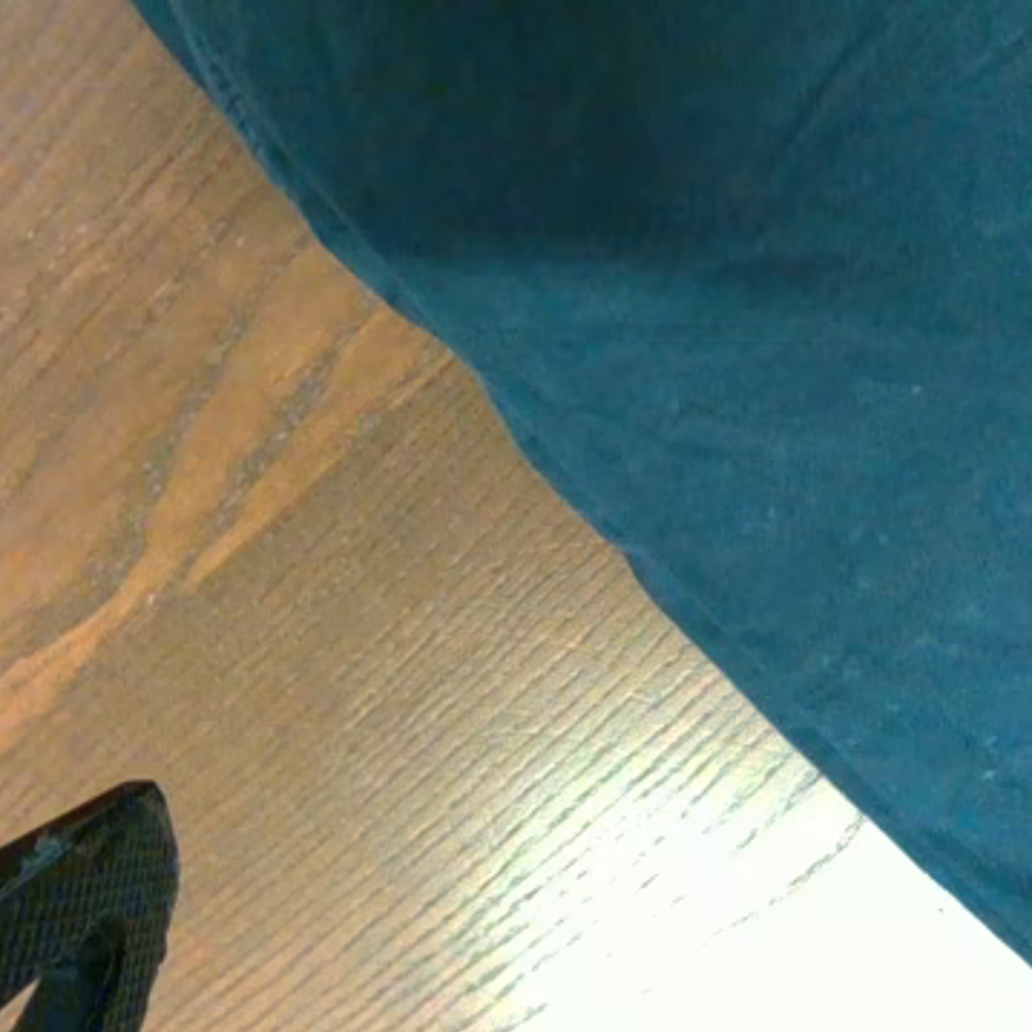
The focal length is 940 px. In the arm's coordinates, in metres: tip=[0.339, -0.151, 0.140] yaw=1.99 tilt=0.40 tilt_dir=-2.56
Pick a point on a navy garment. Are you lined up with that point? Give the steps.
Navy garment: pixel (993, 314)
Spot straight below the gripper: (665, 625)
Gap right in the picture ~ 0.077 m
Gap up in the picture ~ 0.077 m
Picture right, in the arm's axes = (cos(yaw), sin(yaw)) = (cos(1.99), sin(1.99)) = (-0.407, 0.913)
Picture up, in the arm's axes = (-sin(yaw), cos(yaw)) = (-0.913, -0.407)
Move = gap right * picture right + gap up * picture up = 0.077 * (-0.407, 0.913) + 0.077 * (-0.913, -0.407) = (-0.102, 0.039) m
Target = tip + move = (0.339, -0.151) + (-0.102, 0.039) = (0.237, -0.112) m
Length of the move = sqrt((-0.102)**2 + 0.039**2) = 0.109 m
Lined up (within 0.02 m)? 0.109 >= 0.02, so no
